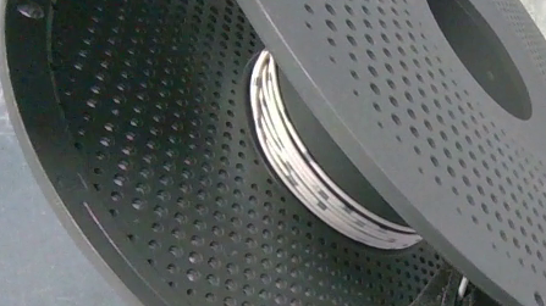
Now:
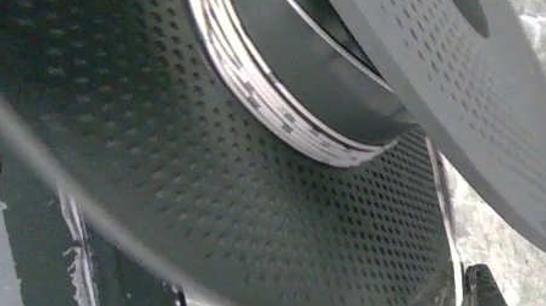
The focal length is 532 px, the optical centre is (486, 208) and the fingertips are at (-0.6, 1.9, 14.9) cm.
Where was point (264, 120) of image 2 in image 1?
[301, 197]
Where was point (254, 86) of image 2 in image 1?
[293, 165]
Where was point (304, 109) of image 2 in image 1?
[337, 187]
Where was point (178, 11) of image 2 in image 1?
[238, 102]
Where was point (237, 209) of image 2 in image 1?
[252, 275]
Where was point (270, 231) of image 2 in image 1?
[283, 300]
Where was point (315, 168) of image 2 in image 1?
[351, 247]
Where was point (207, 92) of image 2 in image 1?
[248, 169]
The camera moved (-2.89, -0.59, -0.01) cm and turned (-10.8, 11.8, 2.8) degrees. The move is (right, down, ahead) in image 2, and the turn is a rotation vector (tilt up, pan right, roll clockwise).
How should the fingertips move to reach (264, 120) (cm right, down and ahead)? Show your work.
Same point in image 1: (301, 197)
Lens distortion: small
With the camera's turn undone = (301, 197) rotated by (10.8, -11.8, -2.8) degrees = (158, 102)
Disparity in x = 158 − 264 = -106 px
Pixels from centre = 158 − 486 = -328 px
Depth = (focal length × move right − pixels from centre × move ahead) / disparity = (532 × (-2.89) − (-328) × (-0.01)) / (-106) = (-1537.48 − 3.28) / (-106) = -1540.76 / (-106) = 14.5 cm
Right of the camera = (x − centre x) × depth / focal length = (264 − 486) × 14.5 / 532 = -6.1 cm
Down from the camera = (y − centre y) × depth / focal length = (120 − 208) × 14.5 / 532 = -2.4 cm
From the fingertips = (right, down, depth) − fingertips = (-6.1, -2.4, 14.5) − (-0.6, 1.9, 14.9) = (-5.5, -4.3, -0.4) cm
Between the fingers? no
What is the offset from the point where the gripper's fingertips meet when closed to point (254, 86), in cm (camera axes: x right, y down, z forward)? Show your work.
Same point in image 1: (293, 165)
Lens distortion: small
With the camera's turn undone = (293, 165) rotated by (10.8, -11.8, -2.8) degrees = (142, 64)
Disparity in x = 142 − 254 = -112 px
Pixels from centre = 142 − 486 = -344 px
Depth = (focal length × move right − pixels from centre × move ahead) / disparity = (532 × (-2.89) − (-344) × (-0.01)) / (-112) = (-1537.48 − 3.44) / (-112) = -1540.92 / (-112) = 13.8 cm
Right of the camera = (x − centre x) × depth / focal length = (254 − 486) × 13.8 / 532 = -6.0 cm
Down from the camera = (y − centre y) × depth / focal length = (86 − 208) × 13.8 / 532 = -3.2 cm
From the fingertips = (right, down, depth) − fingertips = (-6.0, -3.2, 13.8) − (-0.6, 1.9, 14.9) = (-5.4, -5.1, -1.1) cm
Between the fingers? no
